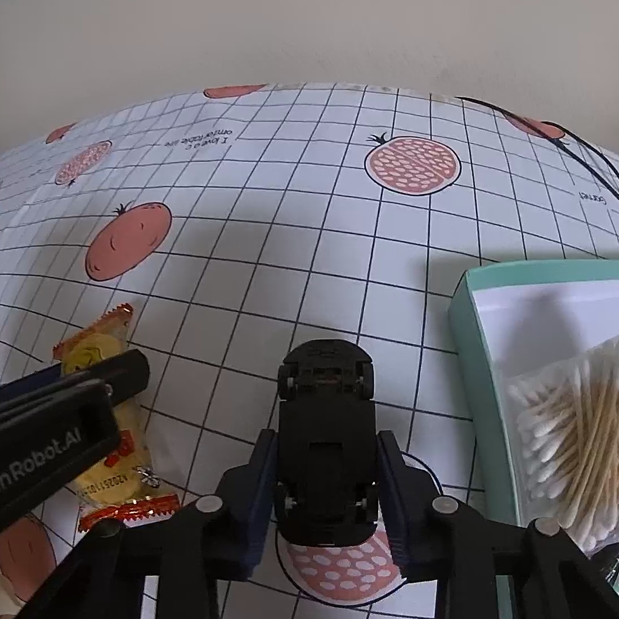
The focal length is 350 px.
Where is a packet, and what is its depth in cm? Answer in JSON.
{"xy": [99, 345], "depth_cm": 13.7}
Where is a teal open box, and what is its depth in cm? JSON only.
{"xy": [468, 335], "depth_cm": 13.2}
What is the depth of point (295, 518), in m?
0.105
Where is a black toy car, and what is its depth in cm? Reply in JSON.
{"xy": [325, 402], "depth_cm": 12.0}
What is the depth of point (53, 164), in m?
0.275
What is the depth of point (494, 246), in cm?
17.2
